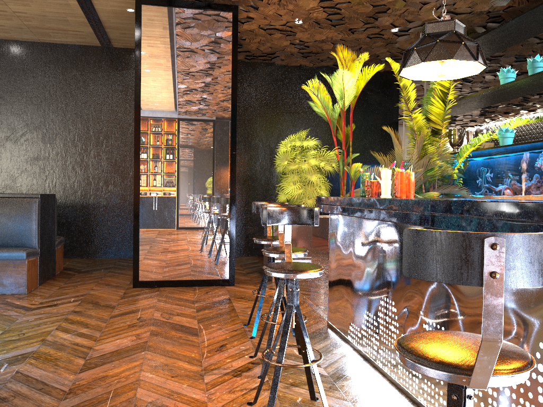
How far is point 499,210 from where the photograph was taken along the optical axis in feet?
5.93

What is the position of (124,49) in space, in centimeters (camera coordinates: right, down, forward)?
(-260, -273, 832)

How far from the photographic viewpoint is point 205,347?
11.7 ft

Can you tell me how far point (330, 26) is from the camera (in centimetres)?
680

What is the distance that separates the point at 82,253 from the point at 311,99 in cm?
503

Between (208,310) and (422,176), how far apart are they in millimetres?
3977

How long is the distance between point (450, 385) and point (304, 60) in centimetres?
805

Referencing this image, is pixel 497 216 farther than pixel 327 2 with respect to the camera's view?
No

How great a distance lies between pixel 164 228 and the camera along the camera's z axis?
5838 millimetres

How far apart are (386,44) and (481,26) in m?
1.45

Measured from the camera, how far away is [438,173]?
22.2 ft

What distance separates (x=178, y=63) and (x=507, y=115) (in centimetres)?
1170

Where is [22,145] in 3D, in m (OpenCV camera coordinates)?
(-4.26, -0.99, 8.04)

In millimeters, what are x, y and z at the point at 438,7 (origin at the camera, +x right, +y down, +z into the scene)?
(2177, -2565, 6139)

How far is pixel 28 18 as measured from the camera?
274 inches

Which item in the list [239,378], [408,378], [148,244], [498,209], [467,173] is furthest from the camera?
[467,173]

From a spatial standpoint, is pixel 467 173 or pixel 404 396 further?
pixel 467 173

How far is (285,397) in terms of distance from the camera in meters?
2.72

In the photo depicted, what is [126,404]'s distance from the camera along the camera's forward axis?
102 inches

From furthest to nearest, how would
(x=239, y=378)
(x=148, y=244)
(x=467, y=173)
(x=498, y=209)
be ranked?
(x=467, y=173) → (x=148, y=244) → (x=239, y=378) → (x=498, y=209)

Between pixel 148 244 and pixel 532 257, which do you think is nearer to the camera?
pixel 532 257

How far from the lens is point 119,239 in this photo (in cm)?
838

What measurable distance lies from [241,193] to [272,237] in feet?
15.8
